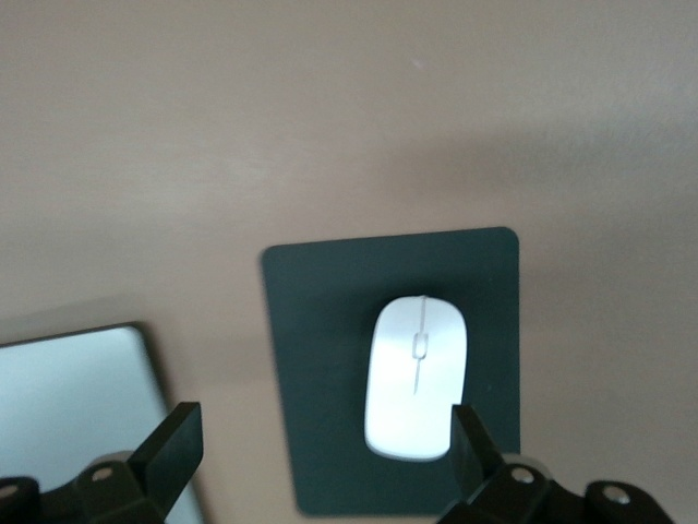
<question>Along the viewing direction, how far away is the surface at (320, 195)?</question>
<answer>Around 264 mm.</answer>
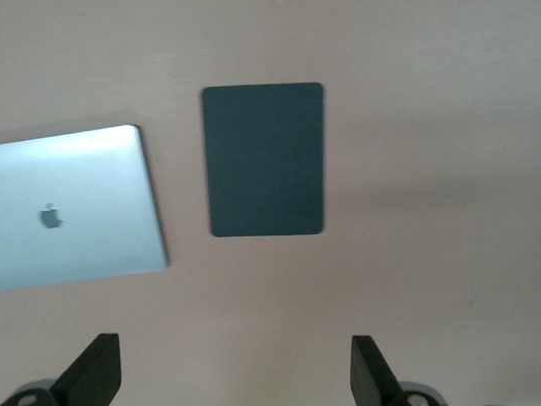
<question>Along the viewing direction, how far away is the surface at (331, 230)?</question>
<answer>Around 569 mm.</answer>
